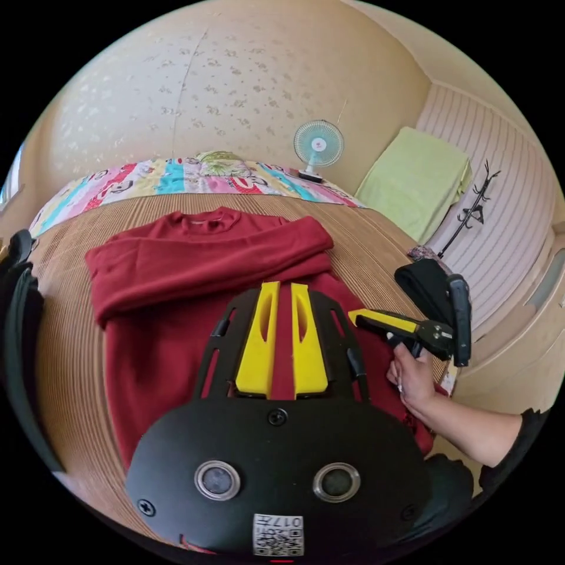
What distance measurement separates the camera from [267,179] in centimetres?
99.0

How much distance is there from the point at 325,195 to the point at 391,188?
4.753 ft

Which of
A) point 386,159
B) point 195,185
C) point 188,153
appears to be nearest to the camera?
point 195,185

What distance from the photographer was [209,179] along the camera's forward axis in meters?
0.769

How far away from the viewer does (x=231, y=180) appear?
81.8cm

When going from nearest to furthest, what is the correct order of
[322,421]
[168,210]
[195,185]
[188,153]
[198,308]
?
[322,421] < [198,308] < [168,210] < [195,185] < [188,153]

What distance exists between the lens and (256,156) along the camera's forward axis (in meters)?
1.275

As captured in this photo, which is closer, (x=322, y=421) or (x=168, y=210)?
(x=322, y=421)

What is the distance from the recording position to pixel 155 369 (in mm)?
167

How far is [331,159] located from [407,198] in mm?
1215

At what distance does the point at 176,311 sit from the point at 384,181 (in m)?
2.615

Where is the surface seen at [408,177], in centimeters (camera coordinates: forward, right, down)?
(148.1, 158.8, -143.3)

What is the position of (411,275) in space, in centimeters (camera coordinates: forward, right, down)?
(54.1, 49.8, -5.2)

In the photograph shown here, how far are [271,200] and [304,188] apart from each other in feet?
1.598

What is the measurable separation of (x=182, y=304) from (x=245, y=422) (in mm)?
263

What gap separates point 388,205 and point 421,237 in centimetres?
61.1

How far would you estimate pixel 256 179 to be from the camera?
931 mm

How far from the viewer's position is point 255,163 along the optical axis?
1.233 m

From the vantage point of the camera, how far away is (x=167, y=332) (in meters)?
0.211

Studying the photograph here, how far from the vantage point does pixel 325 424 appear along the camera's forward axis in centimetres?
4.4

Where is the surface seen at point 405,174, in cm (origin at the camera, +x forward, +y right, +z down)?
(150.1, 155.8, -148.5)

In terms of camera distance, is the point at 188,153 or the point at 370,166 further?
the point at 370,166
